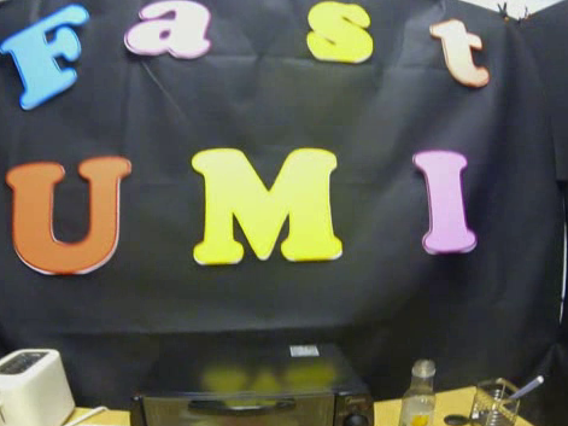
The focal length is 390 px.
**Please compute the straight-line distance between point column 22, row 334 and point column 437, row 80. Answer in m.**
1.253 metres

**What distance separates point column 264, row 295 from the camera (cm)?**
79.3 centimetres

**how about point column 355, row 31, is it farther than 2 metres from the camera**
no

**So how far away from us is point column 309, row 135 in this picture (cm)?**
89.4 centimetres

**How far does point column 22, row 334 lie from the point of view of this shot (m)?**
0.667 metres

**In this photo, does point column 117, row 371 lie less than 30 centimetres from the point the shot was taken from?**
no

